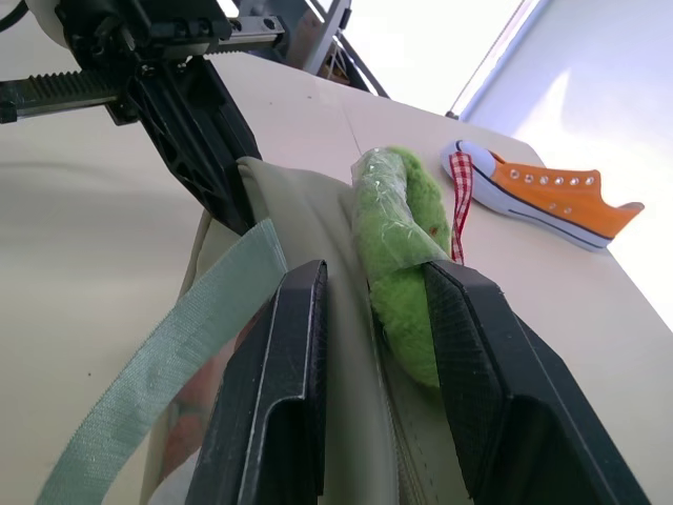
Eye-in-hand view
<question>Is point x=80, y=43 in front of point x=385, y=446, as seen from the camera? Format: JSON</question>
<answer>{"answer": false}</answer>
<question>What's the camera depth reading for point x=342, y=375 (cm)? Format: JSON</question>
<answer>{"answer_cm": 9.0}</answer>
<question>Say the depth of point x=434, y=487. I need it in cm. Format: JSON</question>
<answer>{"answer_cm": 8.2}</answer>
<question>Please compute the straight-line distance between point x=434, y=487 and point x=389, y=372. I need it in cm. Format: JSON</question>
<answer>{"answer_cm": 2.5}</answer>
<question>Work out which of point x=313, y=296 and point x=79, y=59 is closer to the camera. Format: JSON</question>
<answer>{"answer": "point x=313, y=296"}</answer>
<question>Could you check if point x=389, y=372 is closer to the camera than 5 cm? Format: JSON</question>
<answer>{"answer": false}</answer>
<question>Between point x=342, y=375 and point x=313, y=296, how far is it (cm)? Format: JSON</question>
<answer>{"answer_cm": 2.3}</answer>
